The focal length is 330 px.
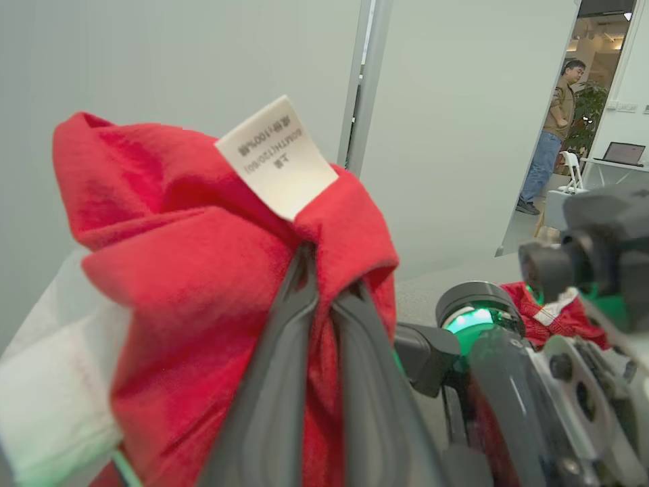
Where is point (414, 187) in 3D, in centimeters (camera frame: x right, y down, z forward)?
(27.5, -17.3, 100.7)

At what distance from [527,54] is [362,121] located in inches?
30.16

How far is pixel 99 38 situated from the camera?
440 mm

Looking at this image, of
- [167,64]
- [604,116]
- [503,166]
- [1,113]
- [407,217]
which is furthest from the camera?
[604,116]

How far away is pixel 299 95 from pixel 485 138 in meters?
0.770

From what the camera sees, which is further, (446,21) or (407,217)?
(407,217)

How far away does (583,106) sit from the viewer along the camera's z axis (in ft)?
11.348

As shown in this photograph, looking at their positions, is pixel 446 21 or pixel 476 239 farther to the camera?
pixel 476 239

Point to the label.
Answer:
(276, 156)

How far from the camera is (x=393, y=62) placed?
784mm

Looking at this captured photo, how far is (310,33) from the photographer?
629 mm

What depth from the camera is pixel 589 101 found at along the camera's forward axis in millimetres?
3426

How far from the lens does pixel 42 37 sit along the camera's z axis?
1.316 feet

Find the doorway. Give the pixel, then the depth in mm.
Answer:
(582,101), 3456 mm

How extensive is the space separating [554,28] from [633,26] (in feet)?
10.594

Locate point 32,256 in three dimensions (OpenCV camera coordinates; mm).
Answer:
(-460, 20, 493)

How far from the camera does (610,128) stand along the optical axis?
3.395 metres

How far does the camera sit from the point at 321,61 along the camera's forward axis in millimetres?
668

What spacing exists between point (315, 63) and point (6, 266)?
0.650 meters
